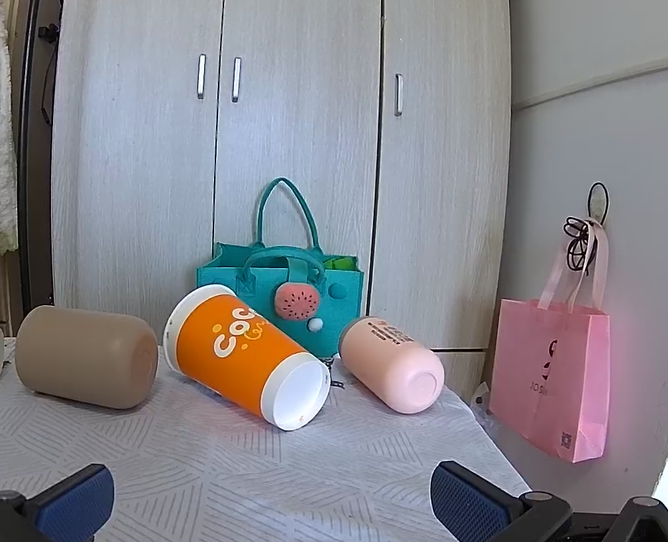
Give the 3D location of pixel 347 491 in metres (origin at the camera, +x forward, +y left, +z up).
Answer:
(0.285, -0.011, -0.136)

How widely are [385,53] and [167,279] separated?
0.701m

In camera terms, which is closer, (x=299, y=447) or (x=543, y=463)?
(x=299, y=447)

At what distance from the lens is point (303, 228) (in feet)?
3.465

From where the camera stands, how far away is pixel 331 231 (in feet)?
3.551

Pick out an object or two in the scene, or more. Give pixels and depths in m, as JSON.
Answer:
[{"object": "tan cup", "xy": [86, 357], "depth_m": 0.336}, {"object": "orange cup", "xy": [245, 365], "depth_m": 0.360}, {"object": "teal felt bag", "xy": [281, 286], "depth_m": 0.850}, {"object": "pink cup", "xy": [392, 363], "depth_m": 0.404}, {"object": "pink bag", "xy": [553, 372], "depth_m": 0.846}]

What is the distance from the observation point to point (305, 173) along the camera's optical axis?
1.048 m

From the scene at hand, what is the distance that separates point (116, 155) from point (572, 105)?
3.174 feet

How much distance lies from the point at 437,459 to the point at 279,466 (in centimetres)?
11.8

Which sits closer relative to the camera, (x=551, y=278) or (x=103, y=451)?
(x=103, y=451)

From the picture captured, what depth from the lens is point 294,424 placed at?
14.15 inches

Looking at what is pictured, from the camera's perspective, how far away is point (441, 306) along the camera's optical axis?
1.183 metres

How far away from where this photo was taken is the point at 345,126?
1054 mm

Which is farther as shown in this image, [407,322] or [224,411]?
[407,322]

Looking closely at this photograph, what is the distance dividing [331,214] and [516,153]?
52.1 cm

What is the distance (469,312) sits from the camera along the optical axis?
1209mm

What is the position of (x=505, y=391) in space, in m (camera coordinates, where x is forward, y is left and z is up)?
(0.988, -0.372, -0.243)

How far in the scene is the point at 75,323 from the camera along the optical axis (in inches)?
13.76
